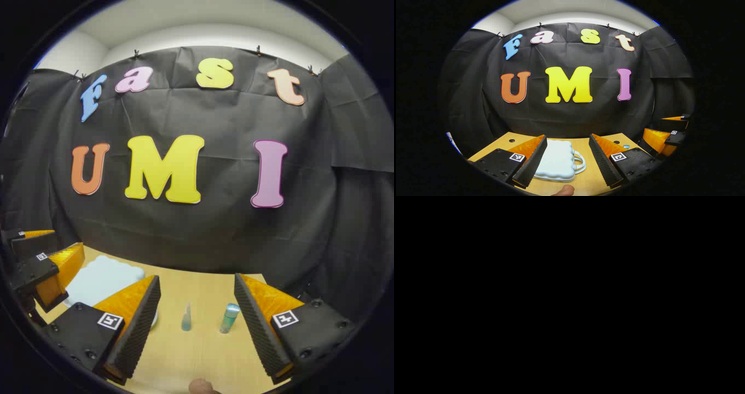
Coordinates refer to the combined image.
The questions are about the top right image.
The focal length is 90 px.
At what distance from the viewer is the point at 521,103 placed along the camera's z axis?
0.584m

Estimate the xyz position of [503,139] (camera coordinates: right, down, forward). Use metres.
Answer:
(-0.529, 0.367, 0.461)

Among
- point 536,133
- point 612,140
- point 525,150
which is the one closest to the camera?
point 525,150

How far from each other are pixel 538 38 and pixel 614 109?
0.955 metres

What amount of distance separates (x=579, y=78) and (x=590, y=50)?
0.969 ft

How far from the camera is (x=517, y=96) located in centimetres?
58.1

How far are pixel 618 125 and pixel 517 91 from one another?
0.880 meters

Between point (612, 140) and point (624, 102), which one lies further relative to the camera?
point (624, 102)

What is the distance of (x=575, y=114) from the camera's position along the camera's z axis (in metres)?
0.595

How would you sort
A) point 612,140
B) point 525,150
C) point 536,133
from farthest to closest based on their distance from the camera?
1. point 536,133
2. point 612,140
3. point 525,150

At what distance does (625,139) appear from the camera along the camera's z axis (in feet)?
1.697

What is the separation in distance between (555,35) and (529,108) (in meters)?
0.736

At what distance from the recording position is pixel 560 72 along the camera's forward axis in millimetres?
577

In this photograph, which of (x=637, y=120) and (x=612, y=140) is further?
(x=637, y=120)

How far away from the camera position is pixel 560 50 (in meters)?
0.571

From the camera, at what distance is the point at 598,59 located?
58.0 cm

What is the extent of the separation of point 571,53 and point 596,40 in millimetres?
299

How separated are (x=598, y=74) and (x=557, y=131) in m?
0.573

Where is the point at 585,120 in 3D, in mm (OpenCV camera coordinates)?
(112, 177, 602)

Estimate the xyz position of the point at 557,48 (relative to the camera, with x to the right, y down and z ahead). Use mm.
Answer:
(-98, -456, 570)

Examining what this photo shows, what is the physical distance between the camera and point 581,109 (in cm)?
59.5

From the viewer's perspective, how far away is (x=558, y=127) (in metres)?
0.602

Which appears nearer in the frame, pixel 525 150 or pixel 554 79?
pixel 525 150
